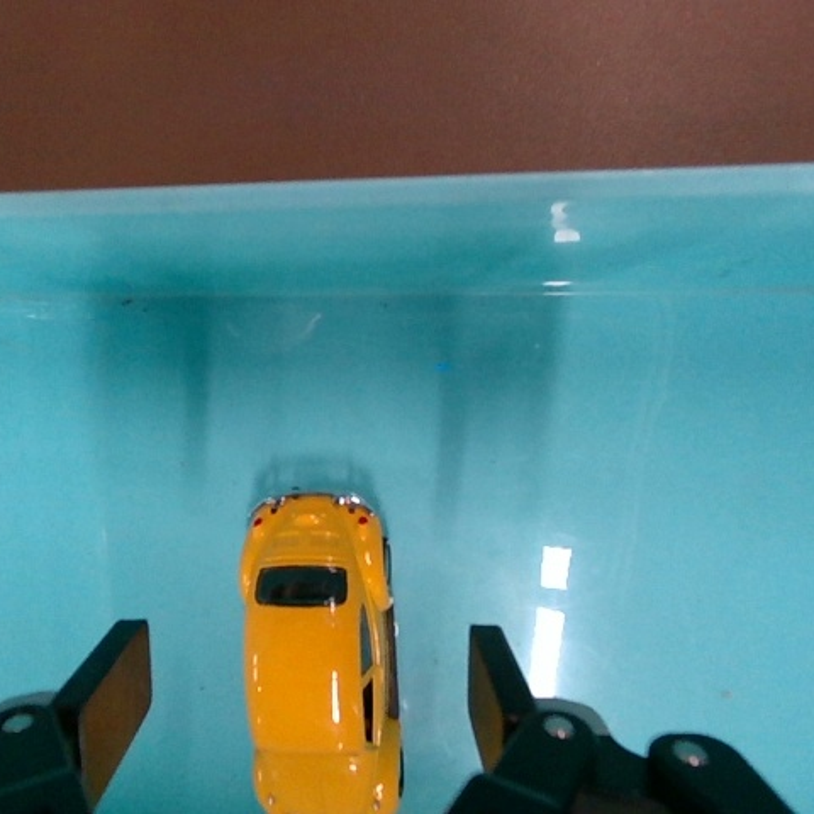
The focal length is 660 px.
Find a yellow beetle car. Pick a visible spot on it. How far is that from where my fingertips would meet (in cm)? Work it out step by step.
Where the fingertips would meet: pixel (313, 648), depth ≈ 16.4 cm
Yellow beetle car: pixel (317, 648), depth ≈ 18.0 cm
Forward = object depth - fingertip depth = 18.0 - 16.4 = 1.6 cm
Right of the fingertips ≈ 0.0 cm
Down from the fingertips ≈ 0.6 cm
Straight-line distance = √(forward² + right² + down²) = √(1.6² + 0.0² + 0.6²) = 1.7 cm
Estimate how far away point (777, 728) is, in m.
0.20
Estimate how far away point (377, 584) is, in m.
0.19
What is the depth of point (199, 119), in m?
0.21
